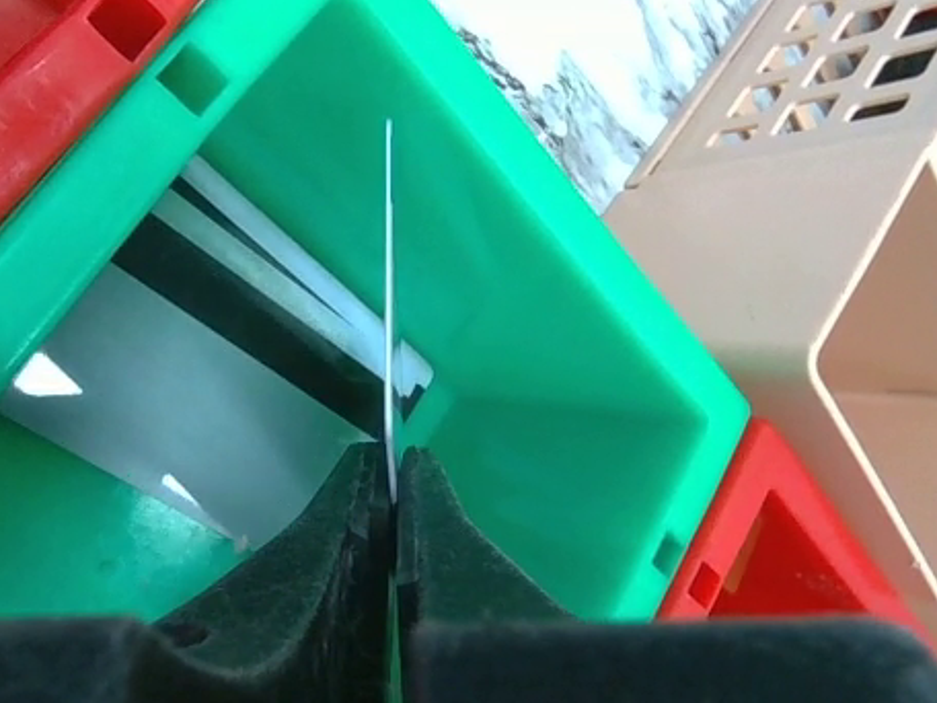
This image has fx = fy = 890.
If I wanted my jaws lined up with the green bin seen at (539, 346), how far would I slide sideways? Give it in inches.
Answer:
Just about 1.1 inches right.
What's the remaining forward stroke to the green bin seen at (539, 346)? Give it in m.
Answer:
About 0.034 metres, forward only.
